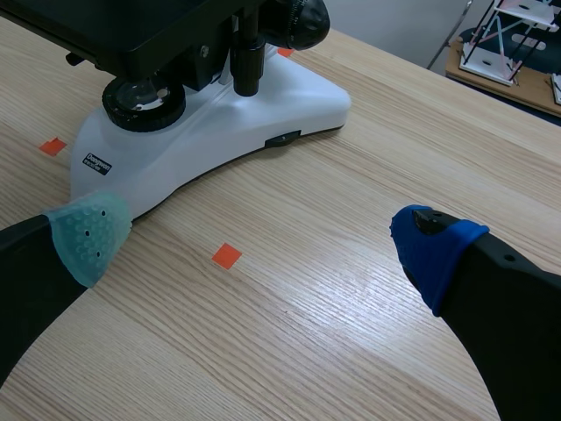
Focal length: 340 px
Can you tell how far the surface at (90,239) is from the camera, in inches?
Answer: Around 4 inches.
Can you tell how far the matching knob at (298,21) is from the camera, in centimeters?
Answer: Approximately 25 centimeters.
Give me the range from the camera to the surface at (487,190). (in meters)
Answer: 0.39 meters from the camera.
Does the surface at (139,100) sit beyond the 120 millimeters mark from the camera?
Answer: Yes
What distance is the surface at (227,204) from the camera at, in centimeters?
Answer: I'd say 34 centimeters.
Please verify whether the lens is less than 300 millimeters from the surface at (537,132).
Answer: No
